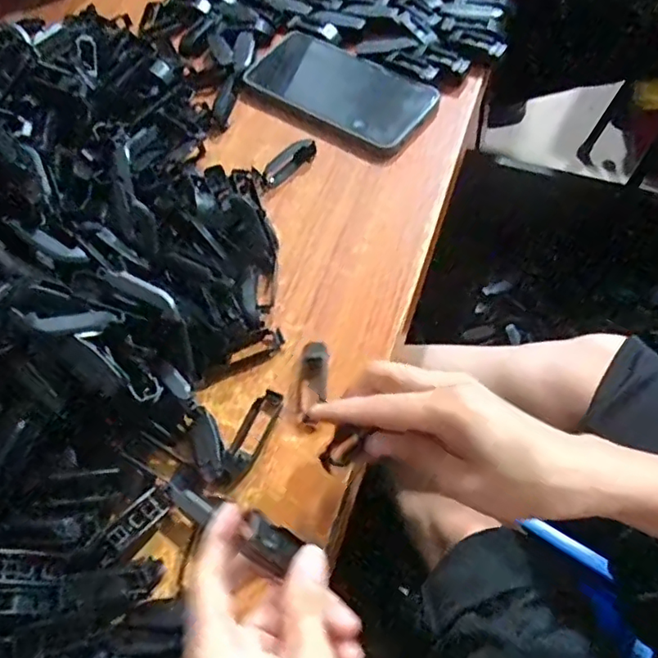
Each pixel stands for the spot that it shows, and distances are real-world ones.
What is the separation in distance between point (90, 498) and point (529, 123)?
1.14m

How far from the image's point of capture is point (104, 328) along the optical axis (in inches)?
13.11

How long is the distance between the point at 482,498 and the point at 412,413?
5.0 cm

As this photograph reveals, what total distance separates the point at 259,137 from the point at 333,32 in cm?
12.8

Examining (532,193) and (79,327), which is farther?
(532,193)

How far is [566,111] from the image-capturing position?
1.13 meters

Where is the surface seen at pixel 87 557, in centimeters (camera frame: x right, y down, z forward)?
(-13.1, 12.4, 31.3)

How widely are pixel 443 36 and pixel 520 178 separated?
356 mm

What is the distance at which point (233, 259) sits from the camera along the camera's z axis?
0.40 m

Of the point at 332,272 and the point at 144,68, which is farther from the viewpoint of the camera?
the point at 144,68

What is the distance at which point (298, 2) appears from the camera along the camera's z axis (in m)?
0.56

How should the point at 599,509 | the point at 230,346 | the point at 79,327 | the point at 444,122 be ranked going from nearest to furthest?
1. the point at 599,509
2. the point at 79,327
3. the point at 230,346
4. the point at 444,122

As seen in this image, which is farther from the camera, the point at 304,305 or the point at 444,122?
the point at 444,122

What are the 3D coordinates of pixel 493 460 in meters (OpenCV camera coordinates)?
(0.075, 0.060, 0.264)

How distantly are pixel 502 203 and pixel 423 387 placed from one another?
605mm

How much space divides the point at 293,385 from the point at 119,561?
0.14 metres

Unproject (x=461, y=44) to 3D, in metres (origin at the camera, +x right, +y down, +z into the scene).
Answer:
(0.112, -0.241, 0.492)

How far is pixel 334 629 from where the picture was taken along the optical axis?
0.26 metres

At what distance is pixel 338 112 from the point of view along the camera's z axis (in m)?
0.48

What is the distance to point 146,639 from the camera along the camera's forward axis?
297mm

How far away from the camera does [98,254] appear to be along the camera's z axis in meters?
0.36

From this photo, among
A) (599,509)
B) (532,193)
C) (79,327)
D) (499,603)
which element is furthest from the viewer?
(532,193)

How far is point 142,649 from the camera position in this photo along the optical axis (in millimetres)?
293
